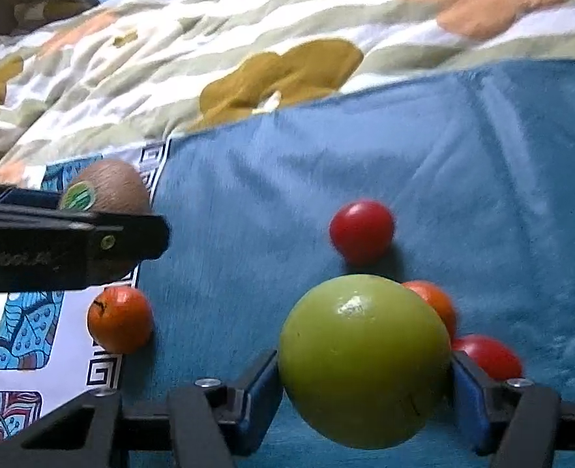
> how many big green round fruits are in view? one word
One
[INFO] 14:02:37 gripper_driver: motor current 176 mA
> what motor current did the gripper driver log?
The gripper driver logged a motor current of 176 mA.
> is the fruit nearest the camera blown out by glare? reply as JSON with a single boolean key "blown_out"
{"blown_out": false}
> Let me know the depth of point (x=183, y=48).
87.6 centimetres
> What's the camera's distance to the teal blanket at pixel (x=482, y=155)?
26.2 centimetres
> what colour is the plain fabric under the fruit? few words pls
Dark blue, slightly teal
